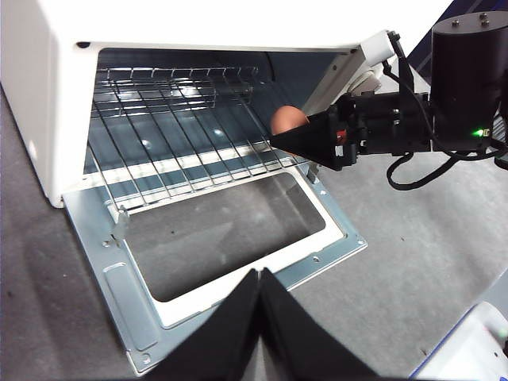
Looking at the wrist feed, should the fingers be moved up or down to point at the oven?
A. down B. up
B
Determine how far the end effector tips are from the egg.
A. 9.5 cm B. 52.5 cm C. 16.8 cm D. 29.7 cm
D
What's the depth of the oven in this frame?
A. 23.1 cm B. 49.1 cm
A
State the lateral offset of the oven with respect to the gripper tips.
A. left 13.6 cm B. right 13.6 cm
A
